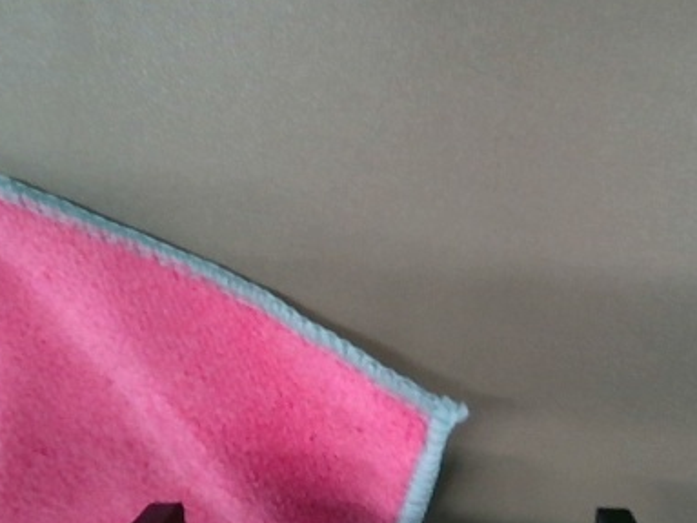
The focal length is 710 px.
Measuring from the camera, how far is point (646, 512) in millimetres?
168

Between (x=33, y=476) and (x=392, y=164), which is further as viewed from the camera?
(x=33, y=476)

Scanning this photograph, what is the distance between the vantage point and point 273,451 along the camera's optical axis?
0.181 m

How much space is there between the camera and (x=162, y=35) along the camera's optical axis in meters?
0.173

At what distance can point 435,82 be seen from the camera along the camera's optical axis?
0.164m

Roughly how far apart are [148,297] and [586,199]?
10.9 cm

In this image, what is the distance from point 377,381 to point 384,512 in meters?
0.035

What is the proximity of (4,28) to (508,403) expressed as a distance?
0.151 m

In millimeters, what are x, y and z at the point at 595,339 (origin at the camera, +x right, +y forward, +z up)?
(60, 165, -19)

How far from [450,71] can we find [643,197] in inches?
2.14

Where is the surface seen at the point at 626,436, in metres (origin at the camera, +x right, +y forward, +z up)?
(0.069, 0.167, -0.043)

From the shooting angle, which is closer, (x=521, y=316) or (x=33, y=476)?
(x=521, y=316)

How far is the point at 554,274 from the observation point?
165 millimetres

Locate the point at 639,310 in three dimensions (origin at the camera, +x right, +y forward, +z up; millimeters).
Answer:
(70, 163, -12)

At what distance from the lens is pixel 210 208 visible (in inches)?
6.96

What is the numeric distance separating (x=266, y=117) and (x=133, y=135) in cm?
3.3

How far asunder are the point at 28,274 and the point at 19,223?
1.3 cm

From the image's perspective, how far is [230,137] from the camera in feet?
0.570

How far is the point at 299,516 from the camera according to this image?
7.06 inches

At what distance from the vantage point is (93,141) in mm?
179
